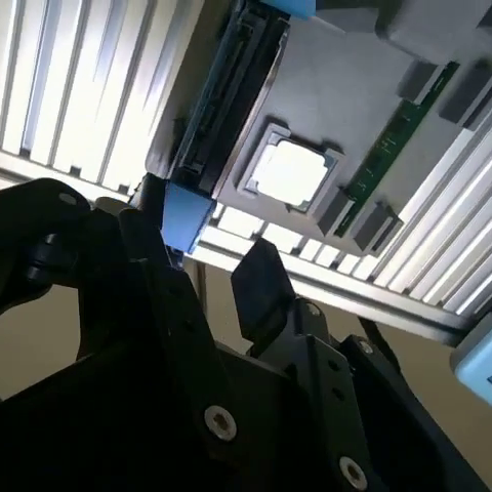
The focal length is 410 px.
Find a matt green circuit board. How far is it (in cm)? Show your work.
Position in the image: (408, 117)
Edge pixels: (379, 137), (400, 151)
Size in the image = √((400 − 379)² + (151 − 137)²) = 25 px
Physical size ≈ 1.8 cm
Distance from the camera = focal length × physical size ÷ size in the image = 410 × 1.8 ÷ 25 = 29.5 cm
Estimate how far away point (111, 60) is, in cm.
28.1
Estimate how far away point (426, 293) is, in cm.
37.7
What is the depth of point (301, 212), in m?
0.320
